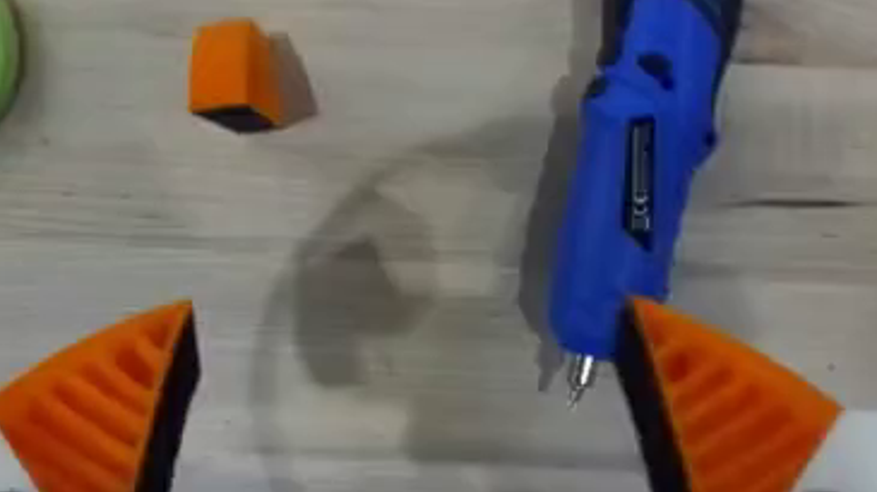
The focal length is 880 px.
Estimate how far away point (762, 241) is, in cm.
38.1
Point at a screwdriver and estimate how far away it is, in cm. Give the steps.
Position in the image: (645, 104)
Edge pixels: (579, 109), (714, 136)
Span in pixels = sqrt((714 - 579)**2 + (136 - 109)**2) = 138 px
True span ~ 5.4 cm
Distance = focal length * true span / span in pixels = 880 * 5.4 / 138 = 34.4 cm
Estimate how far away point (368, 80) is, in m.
0.378
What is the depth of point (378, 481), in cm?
39.2
